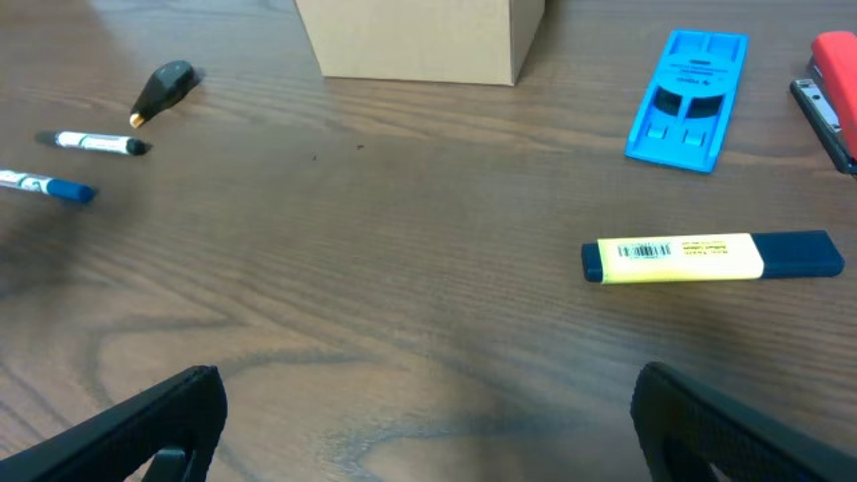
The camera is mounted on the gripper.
jaw tips to the box near 445,40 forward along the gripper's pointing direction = 31cm
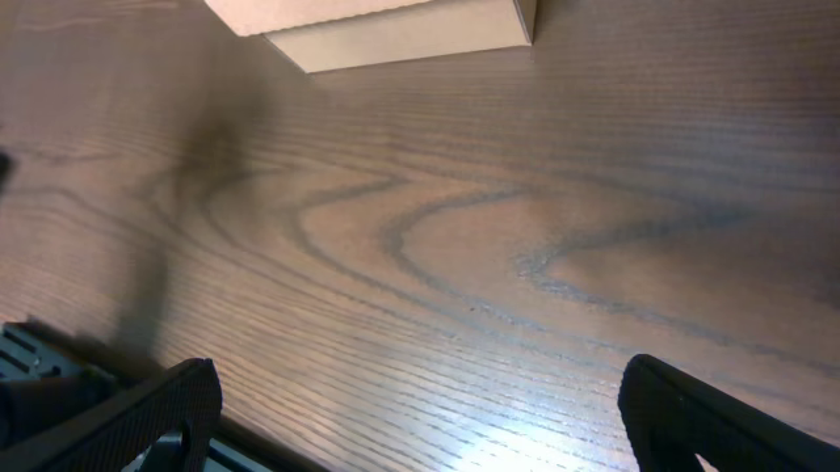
jaw tips to the box near 331,34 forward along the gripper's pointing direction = 25cm
